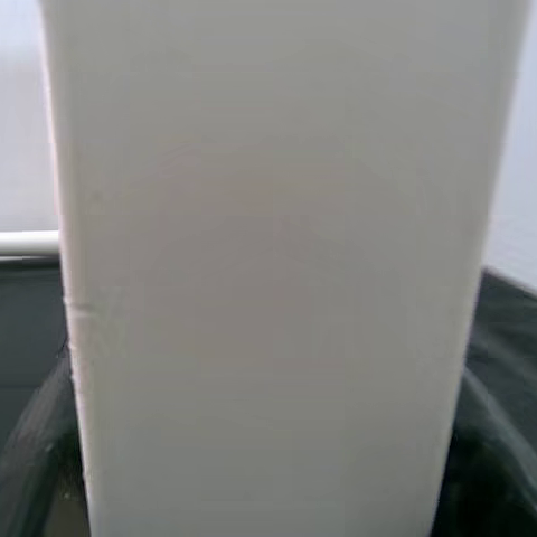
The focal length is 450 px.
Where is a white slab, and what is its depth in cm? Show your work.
Pixel: (290, 280)
Opposite edges: (63, 268), (481, 268)
Span in the image = 481 - 63 = 418 px
Real span ~ 5.1 cm
Depth = focal length * real span / span in the image = 450 * 5.1 / 418 = 5.5 cm
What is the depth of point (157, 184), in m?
0.052
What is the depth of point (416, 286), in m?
0.055
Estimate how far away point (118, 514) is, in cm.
6.1
